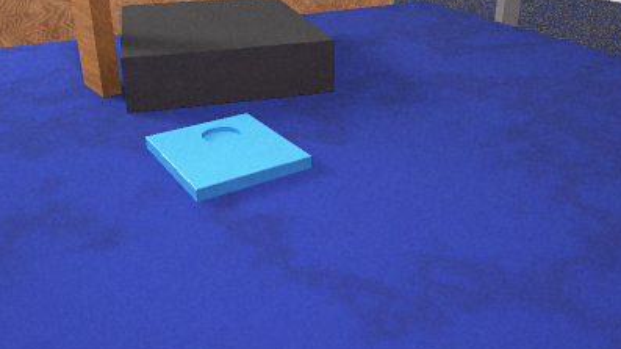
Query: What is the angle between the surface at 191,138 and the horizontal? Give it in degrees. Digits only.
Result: 0
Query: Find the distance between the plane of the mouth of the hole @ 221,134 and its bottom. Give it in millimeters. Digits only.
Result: 4
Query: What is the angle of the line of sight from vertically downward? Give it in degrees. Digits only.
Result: 62
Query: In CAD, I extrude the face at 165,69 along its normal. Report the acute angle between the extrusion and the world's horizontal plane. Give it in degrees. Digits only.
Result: 0
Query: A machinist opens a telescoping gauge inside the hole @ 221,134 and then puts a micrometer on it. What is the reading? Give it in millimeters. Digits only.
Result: 29
